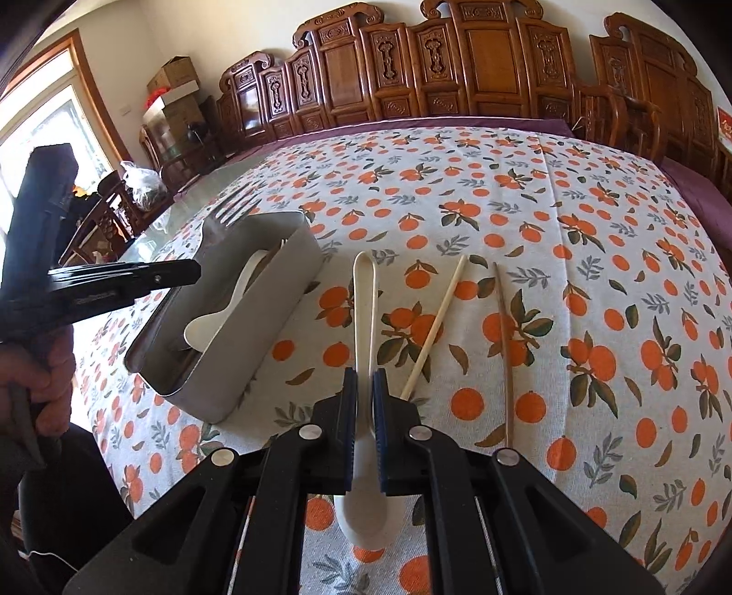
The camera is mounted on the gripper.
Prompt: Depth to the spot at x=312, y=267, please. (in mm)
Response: Roughly 266 millimeters from the viewpoint.

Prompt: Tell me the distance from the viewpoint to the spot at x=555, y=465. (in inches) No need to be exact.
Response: It's 5 inches away.

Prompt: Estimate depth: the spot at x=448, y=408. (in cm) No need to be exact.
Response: Around 16 centimeters.

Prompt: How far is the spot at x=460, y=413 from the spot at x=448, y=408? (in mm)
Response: The distance is about 8 millimeters.

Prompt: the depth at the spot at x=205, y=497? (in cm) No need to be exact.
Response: Looks like 5 centimeters.

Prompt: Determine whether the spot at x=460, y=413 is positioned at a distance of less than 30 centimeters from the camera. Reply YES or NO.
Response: YES

